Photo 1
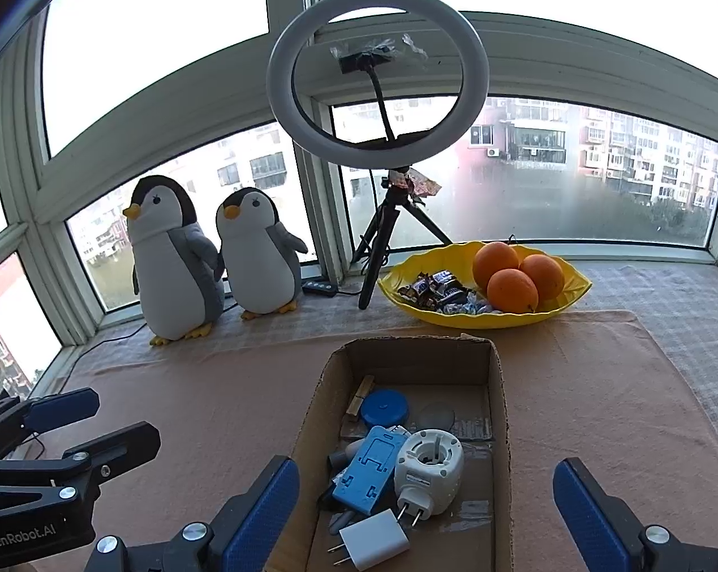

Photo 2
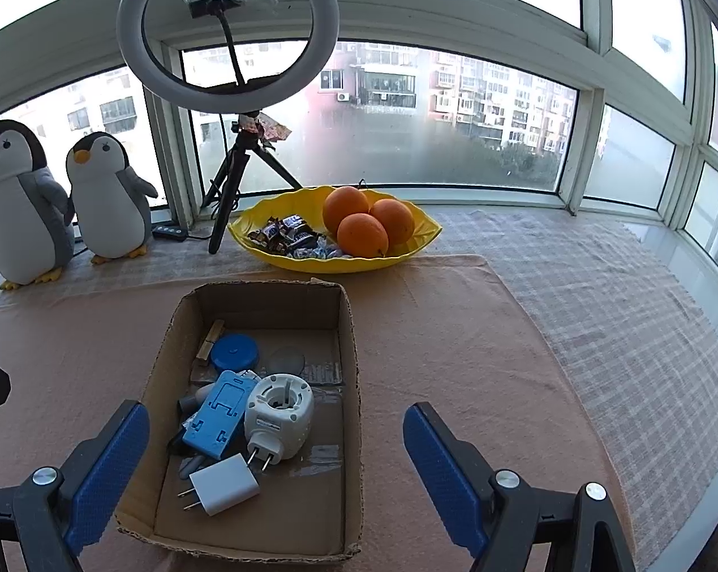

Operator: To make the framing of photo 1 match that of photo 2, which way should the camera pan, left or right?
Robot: Right.
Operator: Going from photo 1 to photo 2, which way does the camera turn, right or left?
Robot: Right.
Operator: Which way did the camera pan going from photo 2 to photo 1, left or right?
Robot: Left.
